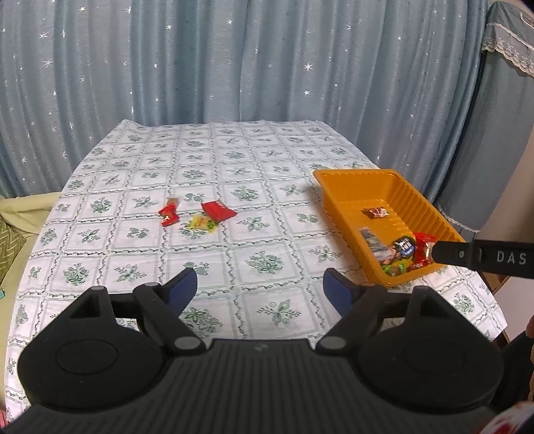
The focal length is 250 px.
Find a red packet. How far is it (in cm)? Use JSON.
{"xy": [219, 213], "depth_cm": 42.1}
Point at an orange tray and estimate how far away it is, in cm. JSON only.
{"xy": [349, 192], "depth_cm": 50.0}
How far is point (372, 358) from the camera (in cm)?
5.0
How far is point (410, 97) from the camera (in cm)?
101.7
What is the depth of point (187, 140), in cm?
70.3
